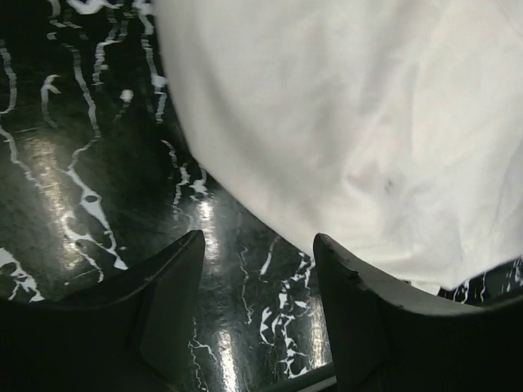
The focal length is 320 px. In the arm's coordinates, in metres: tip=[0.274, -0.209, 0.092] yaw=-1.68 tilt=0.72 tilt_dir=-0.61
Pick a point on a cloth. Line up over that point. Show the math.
Cloth: at (358, 122)
Going straight down, the gripper lands at: (214, 200)
Offset right in the image ≈ 0.066 m
Offset up in the image ≈ 0.055 m
Image right, in the arm's axes = (cos(yaw), sin(yaw)) = (cos(-1.68), sin(-1.68)) = (-0.109, -0.994)
Image up, in the arm's axes = (-sin(yaw), cos(yaw)) = (0.994, -0.109)
Move = offset right * image right + offset up * image up = 0.066 * (-0.109, -0.994) + 0.055 * (0.994, -0.109) = (0.047, -0.072) m
New position = tip + move = (0.274, -0.209) + (0.047, -0.072) = (0.321, -0.281) m
Length of the move = sqrt(0.047^2 + (-0.072)^2) = 0.086 m
Lined up already (within 0.02 m)? 0.086 >= 0.02, so no
